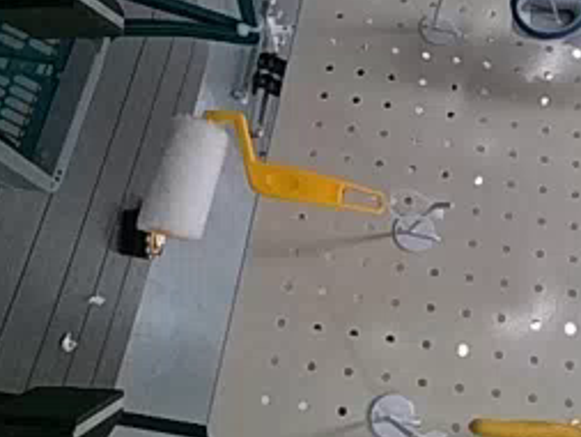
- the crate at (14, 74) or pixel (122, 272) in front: the crate at (14, 74)
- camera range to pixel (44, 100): 14.6 inches
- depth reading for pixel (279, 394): 15.1 inches
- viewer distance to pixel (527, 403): 14.2 inches
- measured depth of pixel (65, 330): 27.3 inches
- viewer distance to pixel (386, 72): 17.7 inches
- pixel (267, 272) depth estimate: 16.1 inches
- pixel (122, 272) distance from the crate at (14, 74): 18.8 inches
